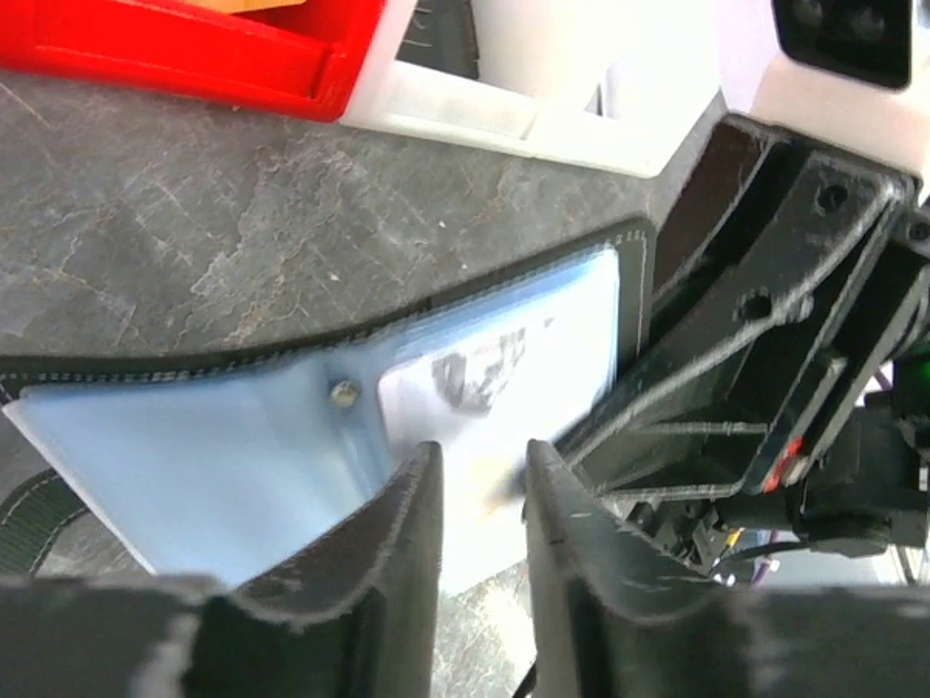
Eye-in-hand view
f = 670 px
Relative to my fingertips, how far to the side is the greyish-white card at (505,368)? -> Right by 0.5 centimeters.
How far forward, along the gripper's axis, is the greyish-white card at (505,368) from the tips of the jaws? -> About 1.6 centimeters.
